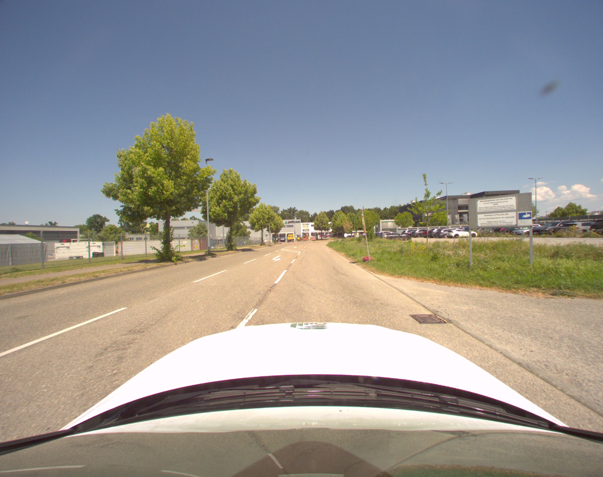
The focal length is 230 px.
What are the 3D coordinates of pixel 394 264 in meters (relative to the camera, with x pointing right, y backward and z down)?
(3.98, -10.10, 1.20)

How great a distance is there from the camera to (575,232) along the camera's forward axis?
2220 centimetres

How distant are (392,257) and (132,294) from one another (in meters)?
11.5

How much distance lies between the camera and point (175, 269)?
1156 centimetres

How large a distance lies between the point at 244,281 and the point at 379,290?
4.60m

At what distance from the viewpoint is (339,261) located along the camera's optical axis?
14.3 m

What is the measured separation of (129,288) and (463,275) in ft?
33.8

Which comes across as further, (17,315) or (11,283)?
(11,283)

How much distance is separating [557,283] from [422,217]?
307 inches

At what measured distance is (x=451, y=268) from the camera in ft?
25.4

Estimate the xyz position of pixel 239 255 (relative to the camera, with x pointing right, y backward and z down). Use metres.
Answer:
(-6.22, -21.14, 1.67)

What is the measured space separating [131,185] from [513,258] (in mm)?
17651

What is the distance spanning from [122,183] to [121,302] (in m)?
10.5

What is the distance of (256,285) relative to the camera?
7.29 metres

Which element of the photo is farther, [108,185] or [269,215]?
[269,215]

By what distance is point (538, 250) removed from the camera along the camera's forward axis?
8.56m

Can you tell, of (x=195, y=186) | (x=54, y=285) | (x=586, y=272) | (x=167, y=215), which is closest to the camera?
(x=586, y=272)

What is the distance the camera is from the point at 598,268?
5.49m

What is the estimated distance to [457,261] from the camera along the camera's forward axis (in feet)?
27.3

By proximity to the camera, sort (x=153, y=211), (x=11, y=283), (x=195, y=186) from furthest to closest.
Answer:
1. (x=195, y=186)
2. (x=153, y=211)
3. (x=11, y=283)

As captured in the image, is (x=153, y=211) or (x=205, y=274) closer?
(x=205, y=274)

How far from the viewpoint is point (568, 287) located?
17.0 feet

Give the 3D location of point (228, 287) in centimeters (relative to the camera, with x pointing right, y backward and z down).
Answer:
(-244, -710, 156)
